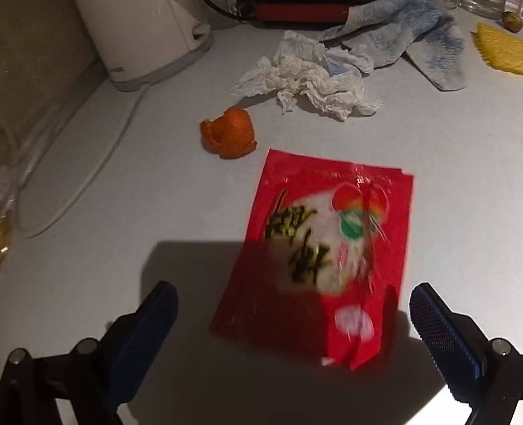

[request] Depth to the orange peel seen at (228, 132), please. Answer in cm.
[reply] 18 cm
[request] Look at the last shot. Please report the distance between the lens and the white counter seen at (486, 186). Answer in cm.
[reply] 14 cm
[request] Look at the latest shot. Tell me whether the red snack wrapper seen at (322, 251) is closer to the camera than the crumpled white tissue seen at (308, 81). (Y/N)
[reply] Y
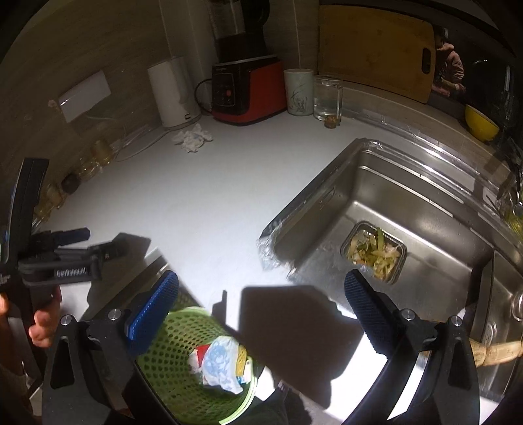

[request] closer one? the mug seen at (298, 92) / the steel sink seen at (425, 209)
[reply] the steel sink
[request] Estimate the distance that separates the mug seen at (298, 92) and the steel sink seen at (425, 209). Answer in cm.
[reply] 46 cm
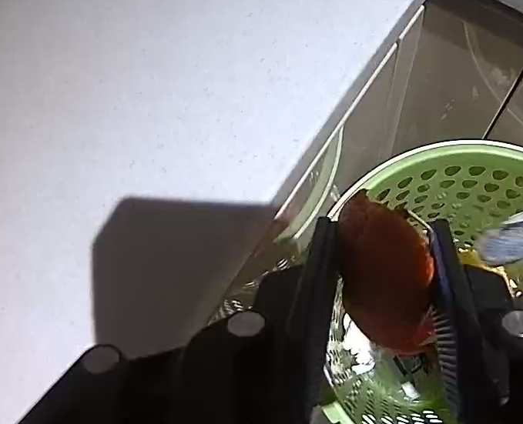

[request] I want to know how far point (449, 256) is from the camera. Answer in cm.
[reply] 10 cm
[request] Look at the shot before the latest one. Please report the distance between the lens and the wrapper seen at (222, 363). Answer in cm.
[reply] 42 cm
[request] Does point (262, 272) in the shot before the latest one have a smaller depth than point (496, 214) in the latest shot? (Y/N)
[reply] Y
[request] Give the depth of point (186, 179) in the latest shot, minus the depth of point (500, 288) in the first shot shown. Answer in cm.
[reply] 9 cm
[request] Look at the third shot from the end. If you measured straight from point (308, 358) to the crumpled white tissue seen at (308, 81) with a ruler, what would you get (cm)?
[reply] 18 cm
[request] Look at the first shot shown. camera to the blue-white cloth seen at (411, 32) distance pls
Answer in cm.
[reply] 20 cm
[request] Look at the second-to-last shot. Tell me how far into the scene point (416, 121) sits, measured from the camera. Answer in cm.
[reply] 36 cm
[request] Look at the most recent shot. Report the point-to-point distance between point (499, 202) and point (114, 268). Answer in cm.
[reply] 35 cm
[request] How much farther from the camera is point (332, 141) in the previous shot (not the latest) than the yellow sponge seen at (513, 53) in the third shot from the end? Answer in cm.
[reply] 23 cm
